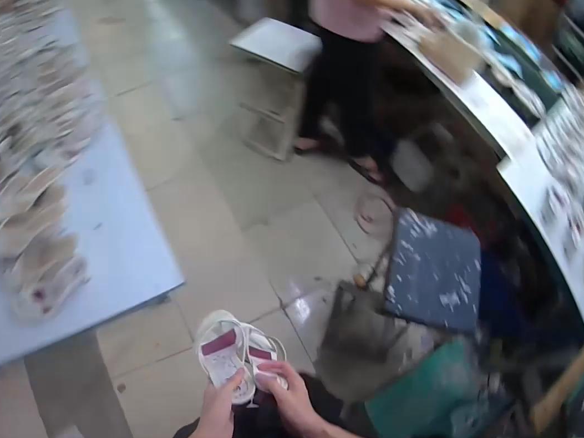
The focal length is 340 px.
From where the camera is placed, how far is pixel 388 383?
48.34 inches

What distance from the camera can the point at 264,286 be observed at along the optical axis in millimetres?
1416

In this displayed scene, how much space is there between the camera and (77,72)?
91.1 centimetres

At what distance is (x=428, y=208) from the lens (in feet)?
5.739

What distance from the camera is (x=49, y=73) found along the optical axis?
2.898ft

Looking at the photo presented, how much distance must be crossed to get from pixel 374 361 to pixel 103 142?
1.247 metres

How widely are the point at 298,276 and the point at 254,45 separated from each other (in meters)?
0.969

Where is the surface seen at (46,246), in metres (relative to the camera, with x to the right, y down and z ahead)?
(-0.550, 0.070, 0.626)

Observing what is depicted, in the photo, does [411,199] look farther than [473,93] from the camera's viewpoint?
Yes

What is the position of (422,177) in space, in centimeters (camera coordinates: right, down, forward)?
(71.5, -21.0, 174.0)

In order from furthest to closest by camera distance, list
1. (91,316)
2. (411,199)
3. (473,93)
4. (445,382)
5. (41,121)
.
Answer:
(411,199) → (445,382) → (473,93) → (41,121) → (91,316)

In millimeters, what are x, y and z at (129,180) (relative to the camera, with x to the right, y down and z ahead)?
(-390, -94, 757)

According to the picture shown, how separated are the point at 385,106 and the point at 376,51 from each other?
0.288m

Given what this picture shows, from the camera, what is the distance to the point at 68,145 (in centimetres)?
75.2

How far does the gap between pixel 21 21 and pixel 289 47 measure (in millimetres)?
1291

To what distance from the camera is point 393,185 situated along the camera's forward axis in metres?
1.772

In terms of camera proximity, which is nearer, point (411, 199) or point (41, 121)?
point (41, 121)

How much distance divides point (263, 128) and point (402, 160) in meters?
0.760

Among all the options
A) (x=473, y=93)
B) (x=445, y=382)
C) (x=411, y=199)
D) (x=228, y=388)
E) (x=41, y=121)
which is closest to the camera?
(x=228, y=388)

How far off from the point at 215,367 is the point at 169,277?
0.280 metres

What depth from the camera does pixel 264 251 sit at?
1.464m

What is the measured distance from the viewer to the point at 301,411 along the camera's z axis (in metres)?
0.432
